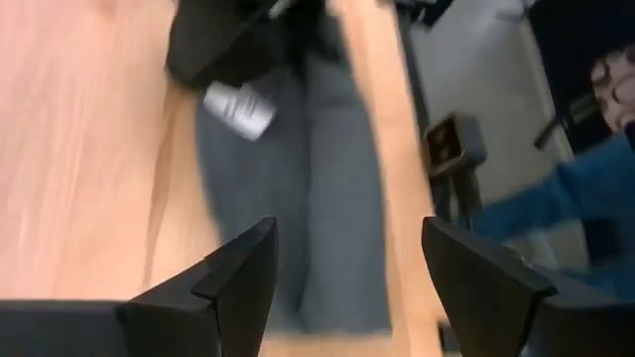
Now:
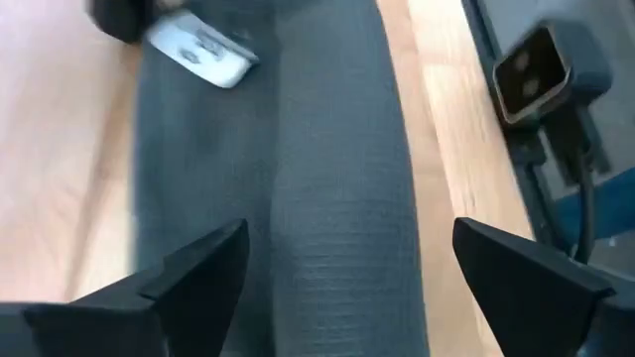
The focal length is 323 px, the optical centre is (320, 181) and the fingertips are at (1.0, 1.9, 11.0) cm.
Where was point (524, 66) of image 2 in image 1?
[441, 139]
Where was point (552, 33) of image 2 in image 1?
[455, 124]
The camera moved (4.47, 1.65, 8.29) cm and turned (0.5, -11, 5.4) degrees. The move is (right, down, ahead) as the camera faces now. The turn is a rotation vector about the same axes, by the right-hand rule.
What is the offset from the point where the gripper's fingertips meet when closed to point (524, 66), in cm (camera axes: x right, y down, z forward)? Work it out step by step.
In image 1: (441, 139)
Lens distortion: small
Without the rotation = (441, 139) rotated by (-0.5, 11, -5.4) degrees = (513, 123)
Shift in y = 123 − 66 = 57 px
Pixels from centre = 123 − 181 = -58 px
Depth = (focal length × move down − pixels from centre × move ahead) ÷ shift = (323 × 1.65 − (-58) × 8.29) ÷ 57 = (532.95 − (-480.82)) ÷ 57 = 1013.77 ÷ 57 = 17.8 cm
Right of the camera ≈ 11.5 cm
Down from the camera ≈ -6.4 cm
From the fingertips = (right, down, depth) − fingertips = (11.5, -6.4, 17.8) − (1.0, 1.9, 11.0) = (10.5, -8.3, 6.8) cm
Between the fingers? no
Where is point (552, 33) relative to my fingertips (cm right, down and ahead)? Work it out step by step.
In image 1: (455, 124)
Lens distortion: small
Without the rotation = (455, 124) rotated by (-0.5, 11, -5.4) degrees = (528, 104)
Shift in y = 104 − 33 = 71 px
Pixels from centre = 104 − 181 = -77 px
Depth = (focal length × move down − pixels from centre × move ahead) ÷ shift = (323 × 1.65 − (-77) × 8.29) ÷ 71 = (532.95 − (-638.33)) ÷ 71 = 1171.28 ÷ 71 = 16.5 cm
Right of the camera ≈ 12.1 cm
Down from the camera ≈ -7.7 cm
From the fingertips = (right, down, depth) − fingertips = (12.1, -7.7, 16.5) − (1.0, 1.9, 11.0) = (11.1, -9.6, 5.5) cm
Between the fingers? no
